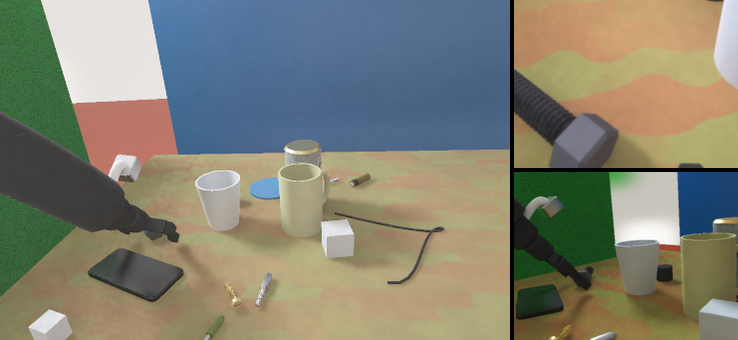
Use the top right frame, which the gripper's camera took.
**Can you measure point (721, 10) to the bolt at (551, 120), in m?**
0.152 m

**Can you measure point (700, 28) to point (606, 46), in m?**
0.069 m

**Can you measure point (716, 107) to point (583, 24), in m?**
0.110 m

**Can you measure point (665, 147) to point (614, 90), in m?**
0.046 m

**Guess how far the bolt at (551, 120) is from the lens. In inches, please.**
5.4 in

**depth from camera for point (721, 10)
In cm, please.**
21.3 cm

